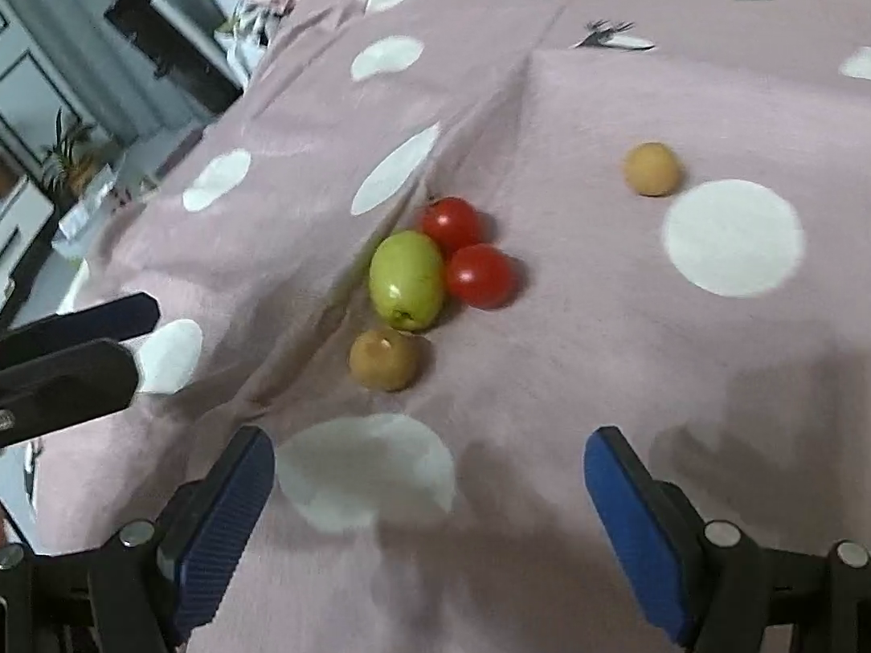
Drawing a vertical divider line midway between the small yellow fruit at (652, 169) and the green oval fruit at (406, 271), which side of it is the small yellow fruit at (652, 169) on, left or right? Answer: right
If this image were rotated 180 degrees, on which side of the small yellow fruit at (652, 169) would the green oval fruit at (406, 271) be, left or right? Answer: right
